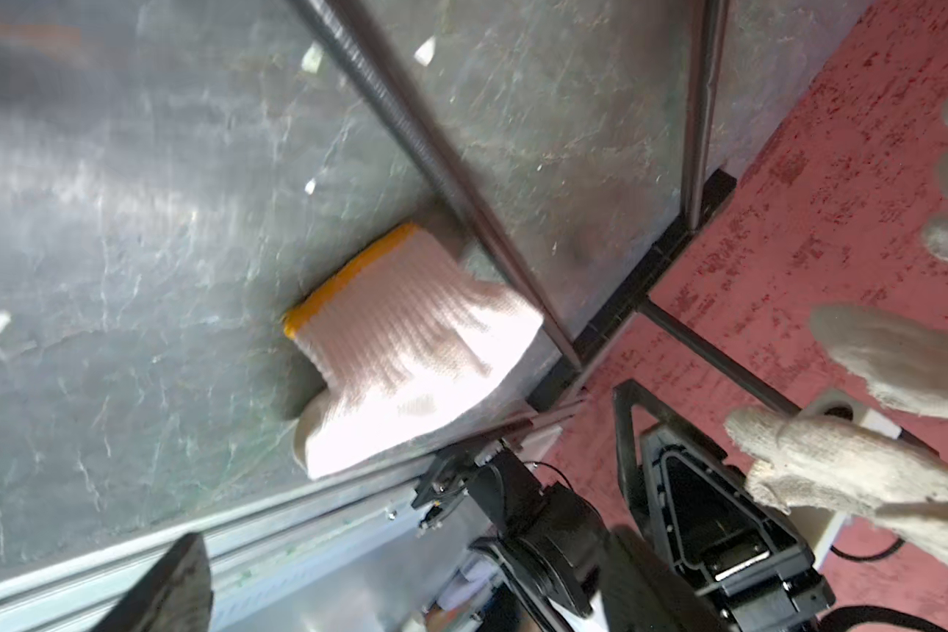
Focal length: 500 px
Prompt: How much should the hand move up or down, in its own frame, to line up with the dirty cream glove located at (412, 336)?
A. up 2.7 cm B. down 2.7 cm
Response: B

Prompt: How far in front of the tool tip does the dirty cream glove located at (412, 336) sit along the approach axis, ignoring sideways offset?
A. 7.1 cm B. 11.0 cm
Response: B

